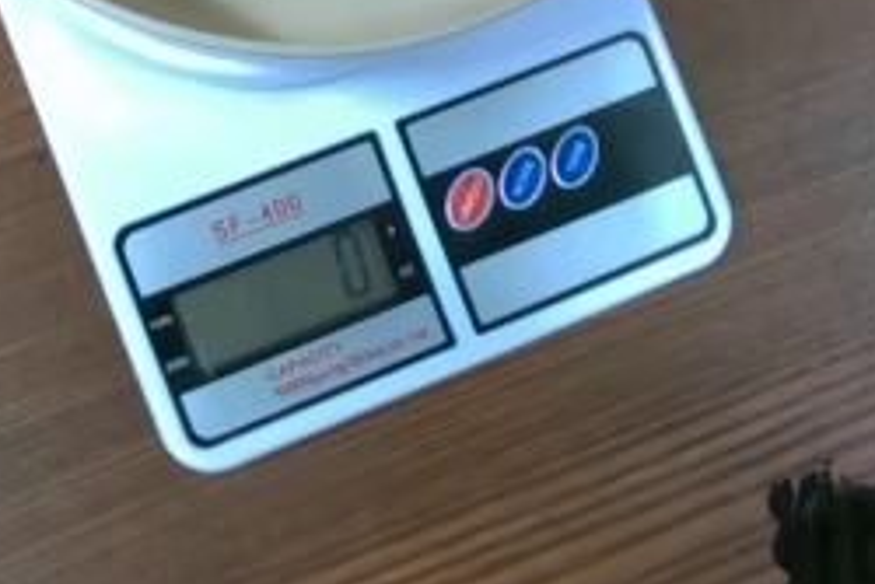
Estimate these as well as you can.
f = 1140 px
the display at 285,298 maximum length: 5 cm.
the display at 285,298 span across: 2 cm.
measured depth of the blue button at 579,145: 28 cm.
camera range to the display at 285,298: 27 cm.
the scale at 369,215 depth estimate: 27 cm.
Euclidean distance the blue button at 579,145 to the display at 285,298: 8 cm.
